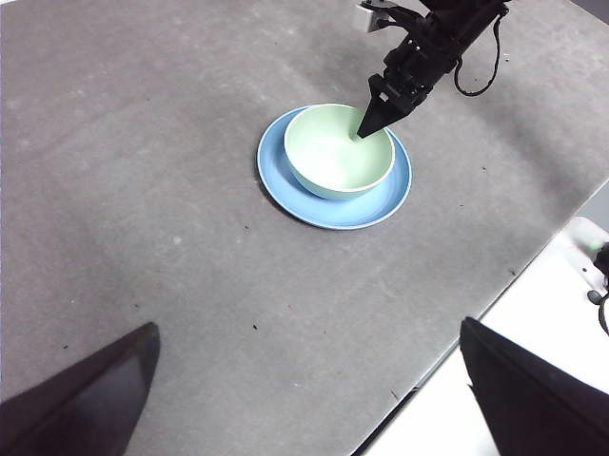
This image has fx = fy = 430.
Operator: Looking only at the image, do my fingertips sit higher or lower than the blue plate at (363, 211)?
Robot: lower
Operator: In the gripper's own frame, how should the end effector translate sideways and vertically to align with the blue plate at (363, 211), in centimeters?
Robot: 6.3 right; 9.8 down
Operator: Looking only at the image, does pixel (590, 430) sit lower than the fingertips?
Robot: yes
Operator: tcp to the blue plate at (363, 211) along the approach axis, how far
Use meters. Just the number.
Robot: 0.407
